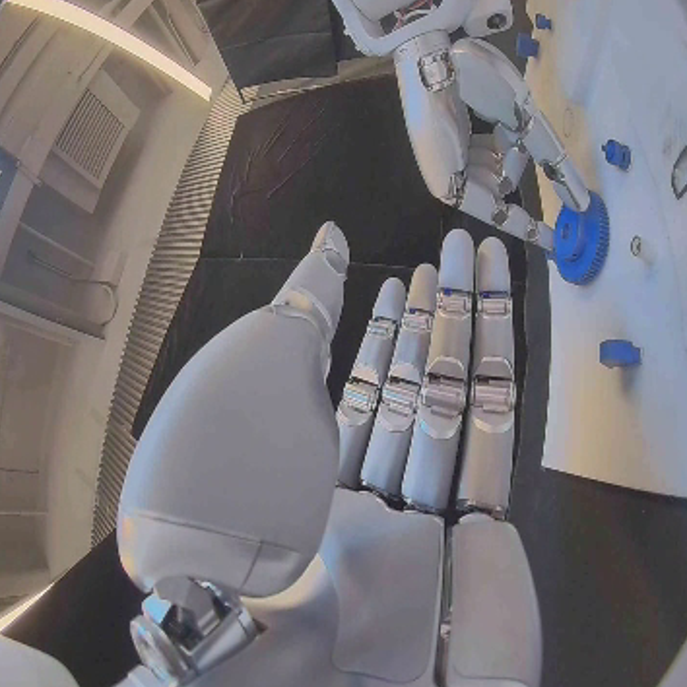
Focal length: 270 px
The distance from the camera to the spot at x=321, y=189 is 36.5in.
Straight-line distance, the spot at x=295, y=167 to the spot at x=218, y=266: 18.9in.
The estimated depth of the spot at x=214, y=105 from the camera is 56.2in.
The camera is separated from the spot at x=218, y=266 by 40.6in.
Measured from the camera, the spot at x=181, y=268 is 45.8in away.
